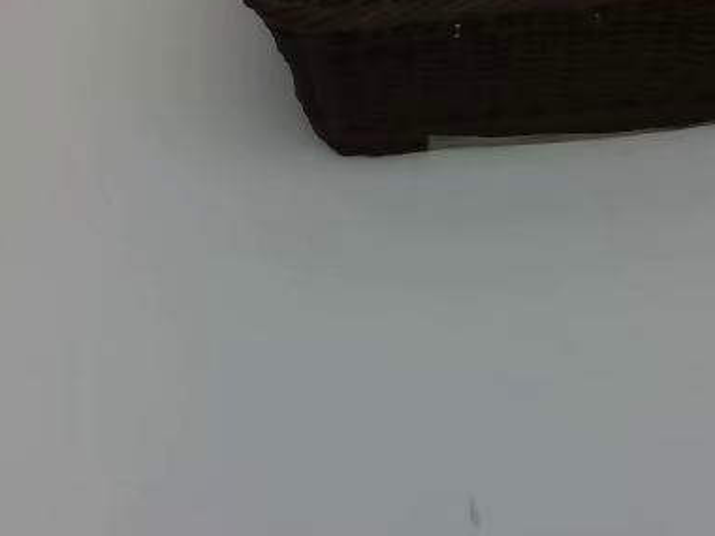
Operator: Could you tell me how far apart point (439, 63) and point (589, 414) really are?
Robot: 16.3 centimetres.
Operator: What depth does the camera see point (582, 380) at?
Robot: 44.7 centimetres.
Operator: I'd like the distance from the camera to point (294, 386).
Robot: 44.7 centimetres.
Operator: what is the distance from camera to point (313, 147) minus the distance to point (589, 414)
Robot: 10.8 centimetres.
Operator: How far is point (601, 110) from me, looking through this camera?
Robot: 52.6 centimetres.
Operator: Estimate the distance from the camera to point (151, 179).
Robot: 52.9 centimetres.
Operator: How far does point (601, 110) sit from point (151, 179)?
Robot: 20.9 centimetres.
Operator: If I'm looking through this camera, how far away is point (439, 63)?
Robot: 48.9 centimetres.
